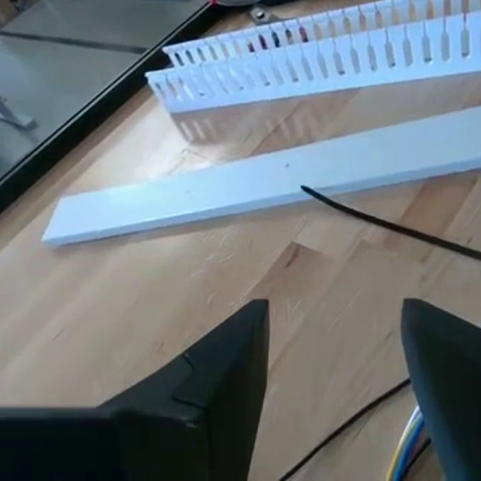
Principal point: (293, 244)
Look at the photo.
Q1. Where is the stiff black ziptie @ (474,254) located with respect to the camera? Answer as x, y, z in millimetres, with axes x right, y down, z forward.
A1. 103, 6, 246

